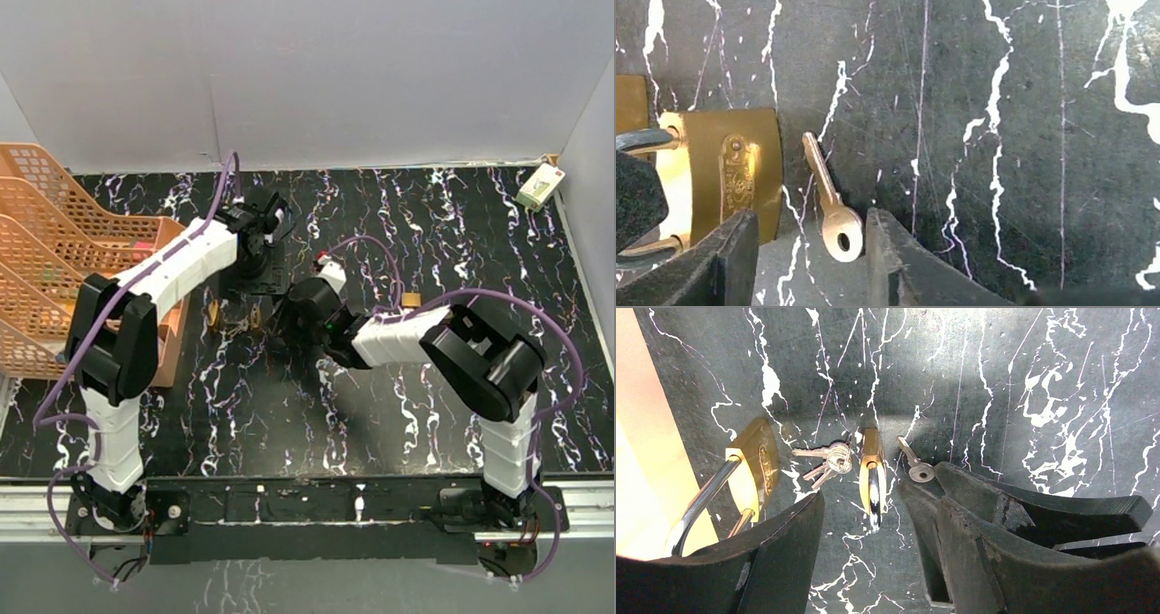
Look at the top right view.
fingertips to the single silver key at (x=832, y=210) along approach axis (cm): 1
